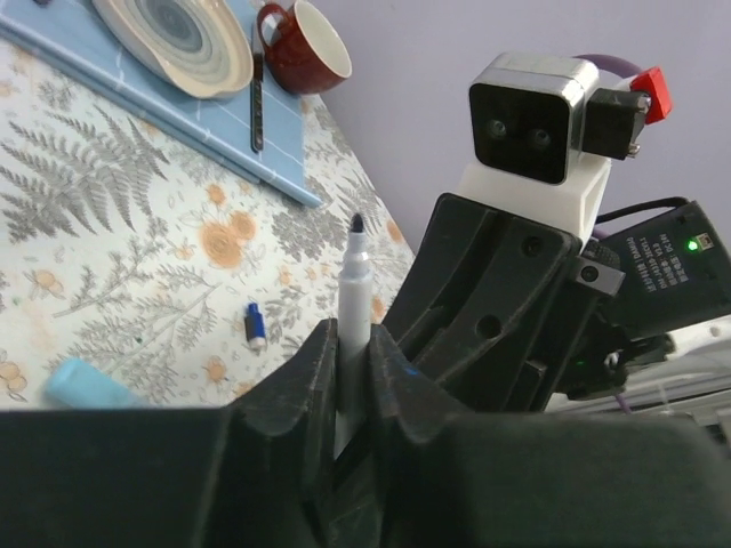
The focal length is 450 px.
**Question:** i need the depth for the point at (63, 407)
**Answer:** 257 mm

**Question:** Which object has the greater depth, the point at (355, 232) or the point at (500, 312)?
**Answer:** the point at (500, 312)

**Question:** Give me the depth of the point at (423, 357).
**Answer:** 154 mm

